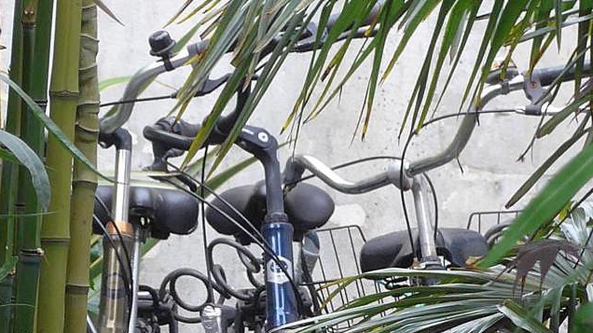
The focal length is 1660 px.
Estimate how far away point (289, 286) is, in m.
2.91
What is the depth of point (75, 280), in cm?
192.7
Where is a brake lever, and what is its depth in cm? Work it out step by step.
Position in the image: (537, 109)
Opposite edges: (514, 110), (562, 109)
Size in the image = √((562 − 514)² + (110 − 109)²) = 48 px
True size ≈ 8.0 cm
Depth = focal length × true size / size in the image = 1660 × 8.0 / 48 = 276.7 cm
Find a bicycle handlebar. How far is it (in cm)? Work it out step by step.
Position in the image: (441, 159)
Opposite edges: (284, 181), (589, 66)
Size in the image = √((589 − 284)² + (181 − 66)²) = 326 px
True size ≈ 58.2 cm
Depth = focal length × true size / size in the image = 1660 × 58.2 / 326 = 296.4 cm
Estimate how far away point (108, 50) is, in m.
3.72
